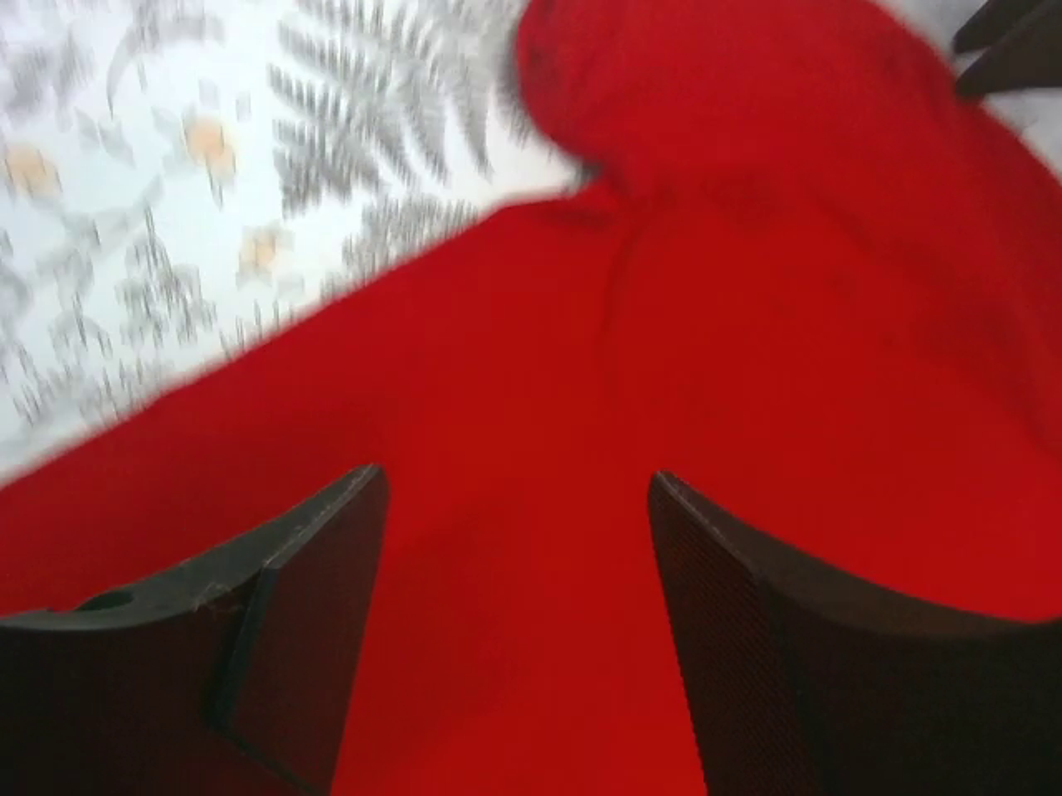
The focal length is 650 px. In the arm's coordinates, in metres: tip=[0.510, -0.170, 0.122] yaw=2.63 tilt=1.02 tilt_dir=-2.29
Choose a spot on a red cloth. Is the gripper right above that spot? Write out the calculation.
Red cloth: pixel (794, 302)
Where the gripper would land: (428, 479)
Gap right in the picture ≈ 0.169 m
Gap up in the picture ≈ 0.082 m
Picture right, in the arm's axes = (cos(yaw), sin(yaw)) = (cos(2.63), sin(2.63)) = (-0.872, 0.490)
Picture up, in the arm's axes = (-sin(yaw), cos(yaw)) = (-0.490, -0.872)
Move = gap right × picture right + gap up × picture up = 0.169 × (-0.872, 0.490) + 0.082 × (-0.490, -0.872) = (-0.188, 0.011) m
Target = tip + move = (0.510, -0.170) + (-0.188, 0.011) = (0.322, -0.159) m
Length of the move = √((-0.188)² + 0.011²) = 0.188 m
Lined up (within 0.02 m)? 0.188 ≥ 0.02, so no
